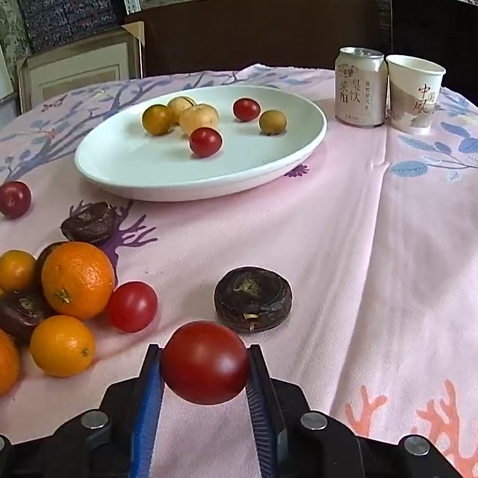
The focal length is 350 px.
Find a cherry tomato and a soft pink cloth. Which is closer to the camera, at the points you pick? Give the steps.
Cherry tomato: pixel (204, 365), depth: about 10.8 cm
Soft pink cloth: pixel (451, 312), depth: about 16.6 cm
Compare the depths: 10.8 < 16.6
Answer: cherry tomato
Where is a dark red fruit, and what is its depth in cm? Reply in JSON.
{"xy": [13, 195], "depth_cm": 30.4}
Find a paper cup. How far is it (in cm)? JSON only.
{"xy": [414, 78], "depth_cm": 27.8}
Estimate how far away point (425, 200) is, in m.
0.240
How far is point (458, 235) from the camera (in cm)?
20.3
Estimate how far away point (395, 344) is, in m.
0.163
